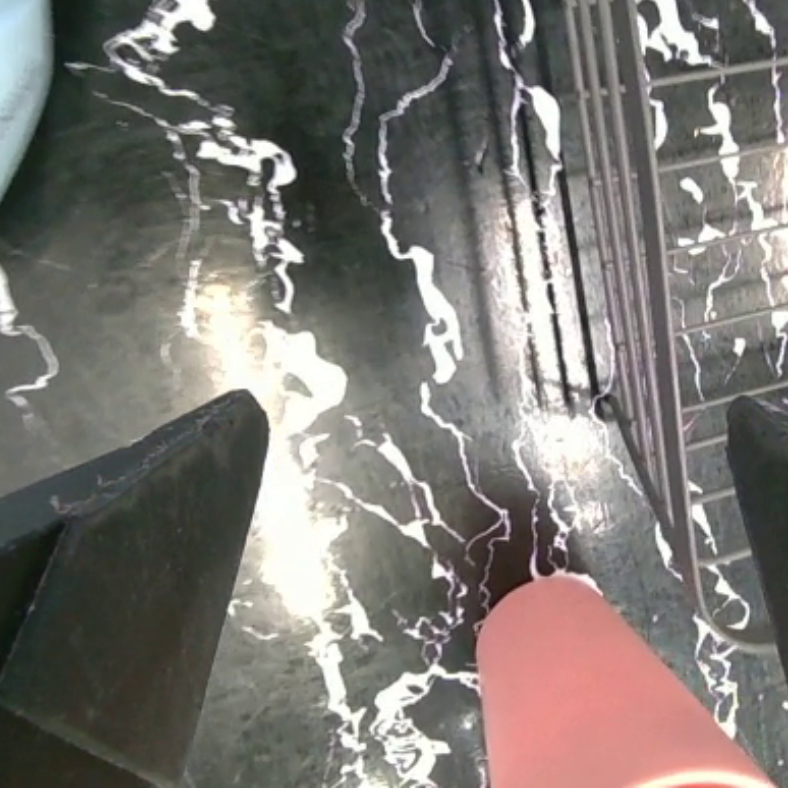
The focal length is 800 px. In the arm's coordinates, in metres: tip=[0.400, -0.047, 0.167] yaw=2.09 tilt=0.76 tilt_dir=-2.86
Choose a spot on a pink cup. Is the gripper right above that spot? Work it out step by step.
Pink cup: at (585, 711)
Spot straight below the gripper: (415, 305)
Offset right in the picture ≈ 0.041 m
Offset up in the picture ≈ -0.112 m
Picture right, in the arm's axes = (cos(yaw), sin(yaw)) = (cos(2.09), sin(2.09)) = (-0.496, 0.868)
Picture up, in the arm's axes = (-sin(yaw), cos(yaw)) = (-0.868, -0.496)
Move = offset right * picture right + offset up * picture up = 0.041 * (-0.496, 0.868) + (-0.112) * (-0.868, -0.496) = (0.077, 0.091) m
Goal = tip + move = (0.400, -0.047) + (0.077, 0.091) = (0.477, 0.044) m
Distance to move = sqrt(0.077^2 + 0.091^2) = 0.119 m
Lined up (within 0.02 m)? 0.119 >= 0.02, so no
